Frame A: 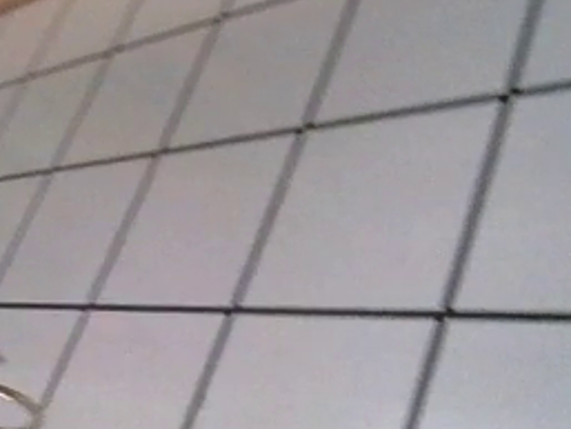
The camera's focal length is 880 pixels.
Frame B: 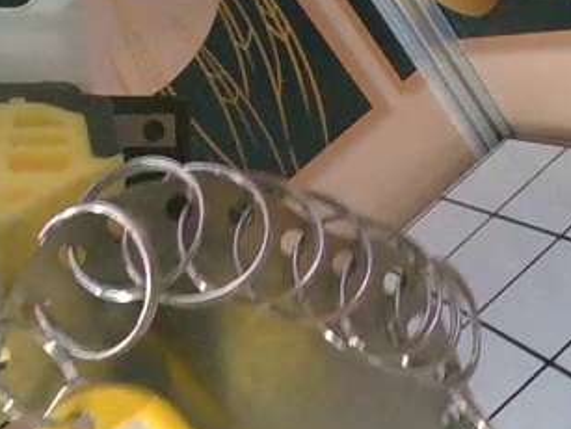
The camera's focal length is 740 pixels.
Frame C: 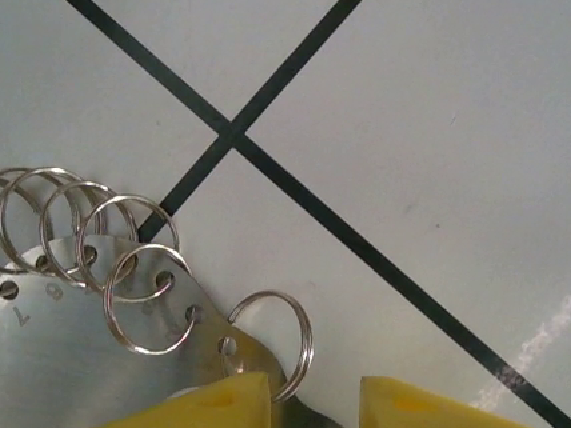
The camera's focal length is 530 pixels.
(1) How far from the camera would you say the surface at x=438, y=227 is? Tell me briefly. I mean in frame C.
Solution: Depth: 11.4 cm.
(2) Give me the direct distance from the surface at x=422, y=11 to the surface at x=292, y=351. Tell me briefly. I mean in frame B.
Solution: Around 73.8 cm.
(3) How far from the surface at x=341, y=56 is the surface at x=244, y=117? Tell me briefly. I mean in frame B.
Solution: I'd say 12.6 cm.
